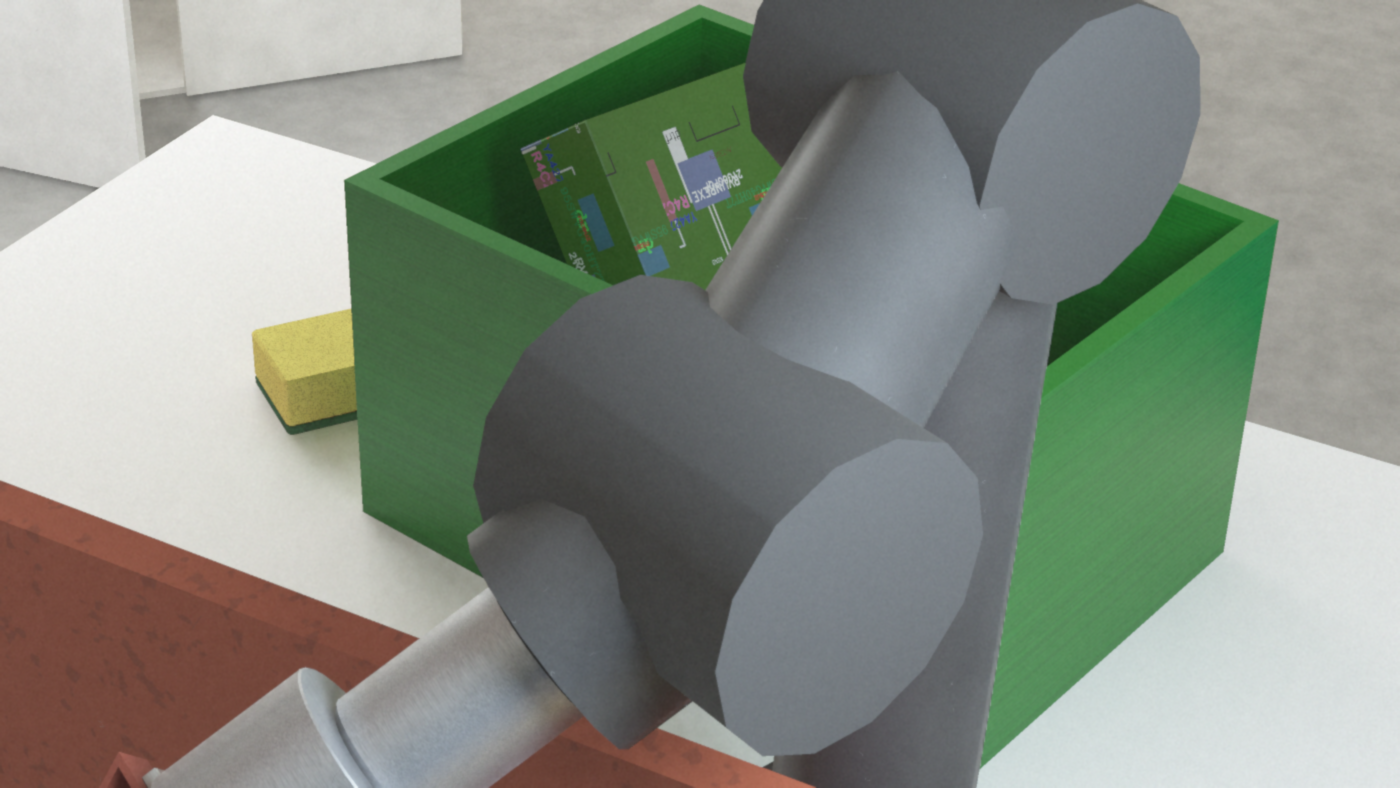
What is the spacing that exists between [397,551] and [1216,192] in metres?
1.974

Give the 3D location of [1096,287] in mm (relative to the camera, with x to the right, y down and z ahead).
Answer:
(223, -60, 1476)

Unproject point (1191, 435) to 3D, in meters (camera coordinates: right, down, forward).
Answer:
(0.264, 0.022, 1.409)

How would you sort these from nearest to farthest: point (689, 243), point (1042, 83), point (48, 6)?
point (1042, 83), point (689, 243), point (48, 6)

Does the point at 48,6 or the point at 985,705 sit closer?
the point at 985,705

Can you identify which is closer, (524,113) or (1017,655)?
(1017,655)

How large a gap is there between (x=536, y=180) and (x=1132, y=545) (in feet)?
1.239

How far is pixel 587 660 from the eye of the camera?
0.783 meters

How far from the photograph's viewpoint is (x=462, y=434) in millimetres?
1432

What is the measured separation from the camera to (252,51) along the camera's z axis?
134.18 inches

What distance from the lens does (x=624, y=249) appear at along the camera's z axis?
1403 mm

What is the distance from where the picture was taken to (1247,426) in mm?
1624

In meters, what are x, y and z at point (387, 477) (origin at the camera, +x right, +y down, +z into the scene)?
(-0.178, 0.048, 1.496)

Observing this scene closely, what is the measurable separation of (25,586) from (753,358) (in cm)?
34.8

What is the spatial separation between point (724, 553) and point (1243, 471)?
0.892 metres

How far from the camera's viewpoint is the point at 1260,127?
3411 millimetres

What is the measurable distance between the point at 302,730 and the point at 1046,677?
0.657 metres

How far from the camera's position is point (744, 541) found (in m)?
0.748

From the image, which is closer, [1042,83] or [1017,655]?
[1042,83]

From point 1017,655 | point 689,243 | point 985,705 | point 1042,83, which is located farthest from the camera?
point 689,243

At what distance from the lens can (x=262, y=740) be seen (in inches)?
31.48

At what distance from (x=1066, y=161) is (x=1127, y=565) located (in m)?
0.566

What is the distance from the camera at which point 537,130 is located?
150.0 centimetres
